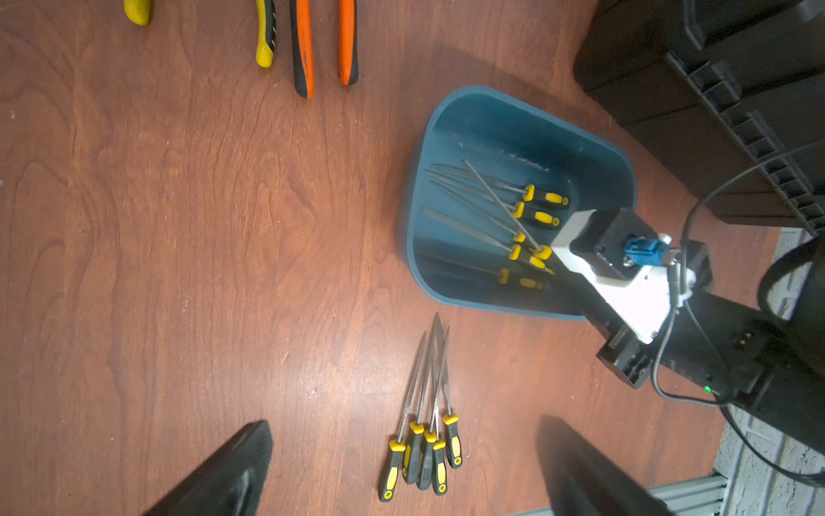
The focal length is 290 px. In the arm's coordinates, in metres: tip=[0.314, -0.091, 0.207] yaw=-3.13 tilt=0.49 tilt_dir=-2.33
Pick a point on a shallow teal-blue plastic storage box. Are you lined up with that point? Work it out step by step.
Shallow teal-blue plastic storage box: pixel (525, 147)
Where the gripper would land: (336, 292)
Gap right in the image ~ 0.197 m
Gap up in the image ~ 0.136 m
Image right, in the arm's axes = (cos(yaw), sin(yaw)) = (cos(-3.13), sin(-3.13)) = (-1.000, -0.012)
Image up, in the arm's axes = (-sin(yaw), cos(yaw)) = (0.012, -1.000)
Move = gap right * image right + gap up * image up = 0.197 * (-1.000, -0.012) + 0.136 * (0.012, -1.000) = (-0.195, -0.138) m
Goal = tip + move = (0.314, -0.091) + (-0.195, -0.138) = (0.119, -0.229) m
Distance to move = sqrt((-0.195)**2 + (-0.138)**2) = 0.239 m
Lined up (within 0.02 m)? 0.239 >= 0.02, so no
